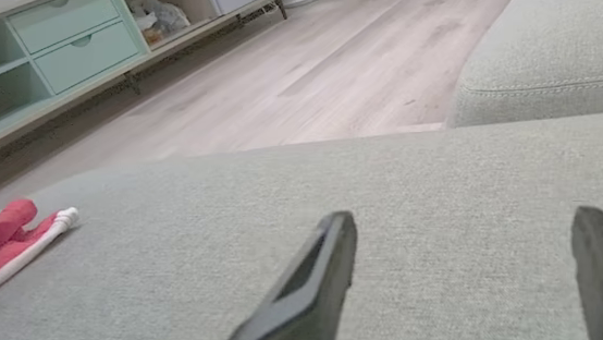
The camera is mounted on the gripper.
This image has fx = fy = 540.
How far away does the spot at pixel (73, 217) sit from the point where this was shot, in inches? approximately 17.1 in
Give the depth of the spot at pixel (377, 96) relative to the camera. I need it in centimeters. approximately 155.5 cm
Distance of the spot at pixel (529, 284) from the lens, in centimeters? approximately 19.0 cm
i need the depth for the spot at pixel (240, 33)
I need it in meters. approximately 3.157 m
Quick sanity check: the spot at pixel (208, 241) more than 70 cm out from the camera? nope
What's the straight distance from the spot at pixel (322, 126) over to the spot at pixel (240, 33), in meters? approximately 1.821 m
